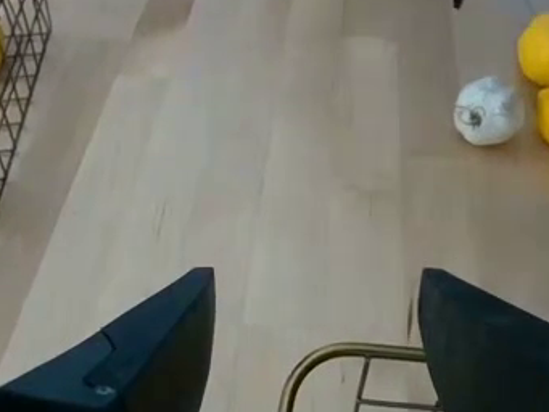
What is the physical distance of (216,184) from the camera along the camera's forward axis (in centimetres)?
36.8

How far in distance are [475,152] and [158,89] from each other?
250 mm

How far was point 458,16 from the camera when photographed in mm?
456

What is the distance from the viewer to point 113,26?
0.477 meters

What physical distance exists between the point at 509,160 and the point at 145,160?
10.22 inches

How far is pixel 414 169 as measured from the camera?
367 millimetres

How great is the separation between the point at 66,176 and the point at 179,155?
3.32 inches

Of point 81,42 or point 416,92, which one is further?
point 81,42

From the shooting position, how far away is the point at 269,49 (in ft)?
1.463

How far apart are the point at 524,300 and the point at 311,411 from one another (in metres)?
0.141

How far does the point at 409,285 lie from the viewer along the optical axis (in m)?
0.318

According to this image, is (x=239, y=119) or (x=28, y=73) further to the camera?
(x=28, y=73)

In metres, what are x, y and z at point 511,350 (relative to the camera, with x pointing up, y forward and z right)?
(-0.020, 0.073, 0.033)

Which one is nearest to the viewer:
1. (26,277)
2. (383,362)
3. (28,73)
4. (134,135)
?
(383,362)

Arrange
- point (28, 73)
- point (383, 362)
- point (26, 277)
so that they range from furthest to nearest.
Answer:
point (28, 73) → point (26, 277) → point (383, 362)

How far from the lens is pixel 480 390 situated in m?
0.076

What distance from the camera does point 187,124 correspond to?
0.402 m

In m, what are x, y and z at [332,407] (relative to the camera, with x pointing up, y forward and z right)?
(-0.108, 0.280, 0.031)

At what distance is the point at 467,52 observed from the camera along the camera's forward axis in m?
0.431

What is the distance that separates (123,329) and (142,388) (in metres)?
0.013

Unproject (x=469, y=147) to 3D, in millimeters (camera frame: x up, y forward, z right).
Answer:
(42, 376, 138)

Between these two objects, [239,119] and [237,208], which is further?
[239,119]
